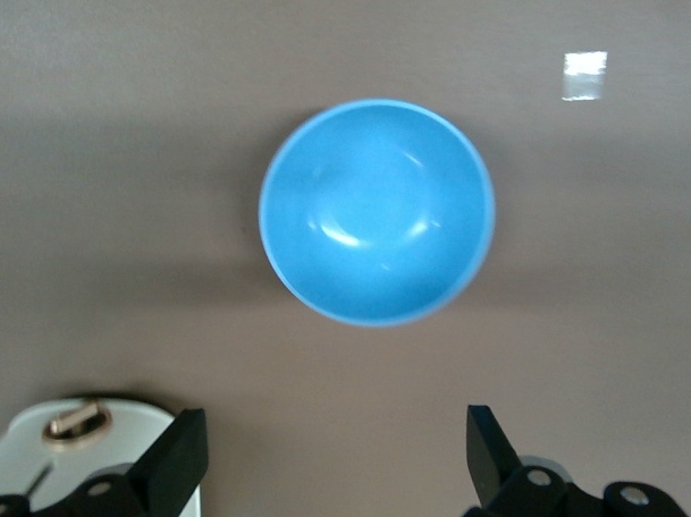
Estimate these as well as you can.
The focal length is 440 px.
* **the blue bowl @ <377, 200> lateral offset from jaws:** right: 17 mm
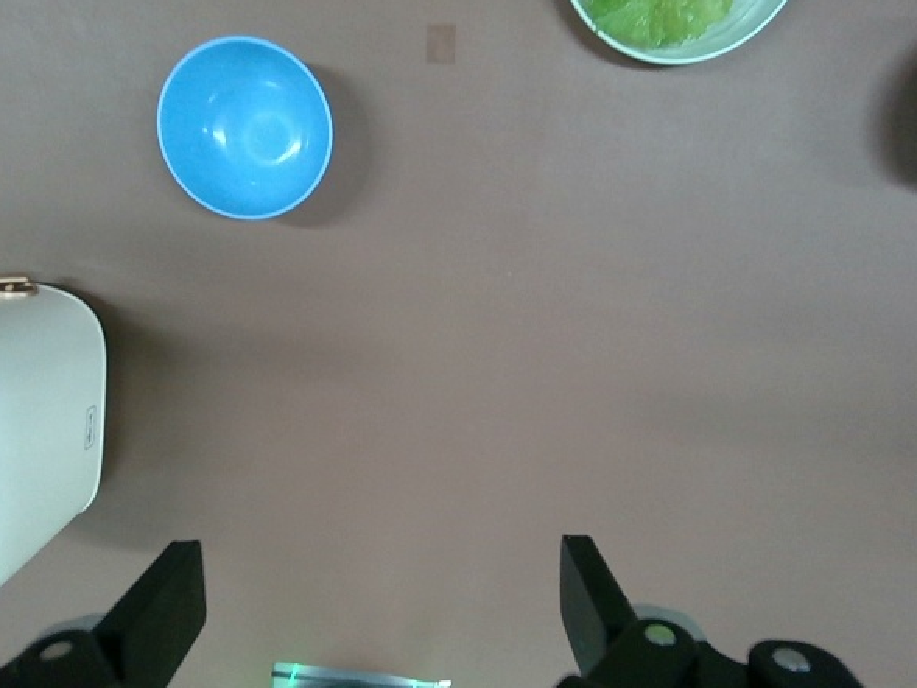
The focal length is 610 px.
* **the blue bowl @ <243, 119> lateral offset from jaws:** left: 139 mm
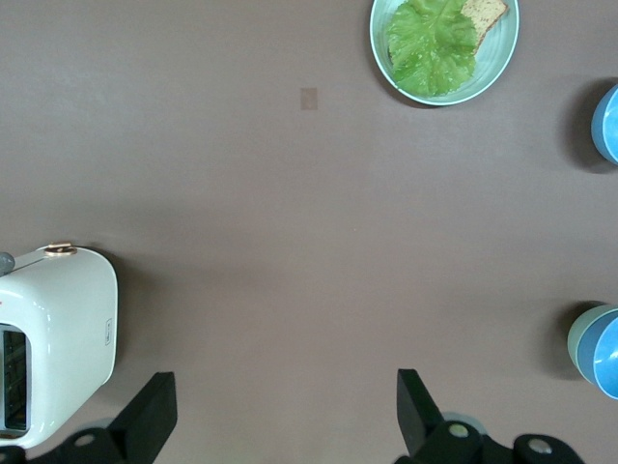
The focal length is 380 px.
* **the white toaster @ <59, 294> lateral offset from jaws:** left: 298 mm
